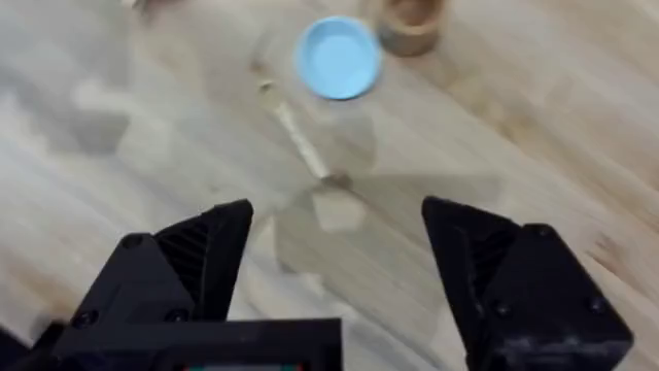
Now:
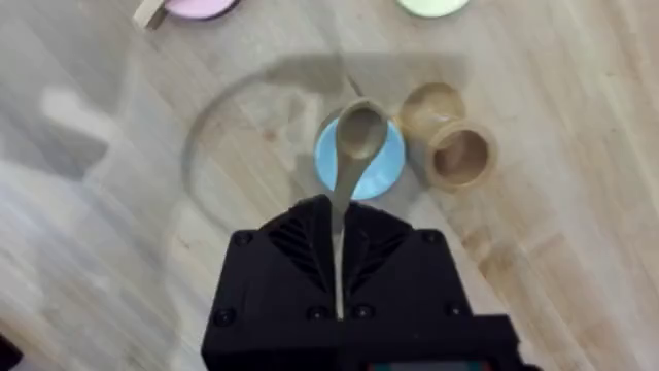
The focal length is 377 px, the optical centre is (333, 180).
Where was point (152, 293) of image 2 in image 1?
hidden
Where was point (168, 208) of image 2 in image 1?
[190, 158]
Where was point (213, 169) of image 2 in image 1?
[219, 110]
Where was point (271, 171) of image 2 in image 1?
[269, 96]
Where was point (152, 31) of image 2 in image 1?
[145, 11]
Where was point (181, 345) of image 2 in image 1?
[235, 301]
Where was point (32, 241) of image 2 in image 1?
[83, 224]
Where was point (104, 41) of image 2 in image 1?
[111, 31]
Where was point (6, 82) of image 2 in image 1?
[45, 88]
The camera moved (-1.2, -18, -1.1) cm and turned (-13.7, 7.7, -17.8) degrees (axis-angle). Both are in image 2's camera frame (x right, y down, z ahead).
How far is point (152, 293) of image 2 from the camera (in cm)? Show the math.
Match in image 1: hidden, so can't triangulate
Estimated depth ≈ 36.3 cm
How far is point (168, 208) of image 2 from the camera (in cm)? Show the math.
Match in image 1: (190, 158)
Lens distortion: small
With the camera's turn undone = (190, 158) rotated by (13.7, -7.7, 17.8) degrees = (149, 4)
Shift in y = 4 - 208 = -204 px
Pixels from centre = 4 - 180 = -176 px
Depth = (focal length · move down - pixels from centre · move ahead) / shift = (377 · (-18) - (-176) · (-1.1)) / (-204) = (-6786 - 193.6) / (-204) = -6979.6 / (-204) = 34.2 cm
